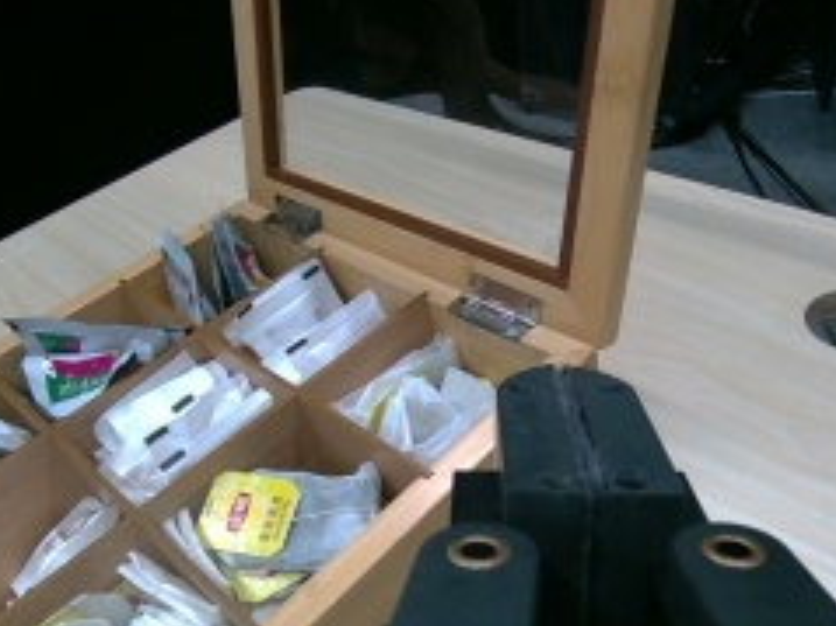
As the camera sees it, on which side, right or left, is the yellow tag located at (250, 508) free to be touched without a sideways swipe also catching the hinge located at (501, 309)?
left
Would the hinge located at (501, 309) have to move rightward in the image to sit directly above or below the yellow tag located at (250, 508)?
no
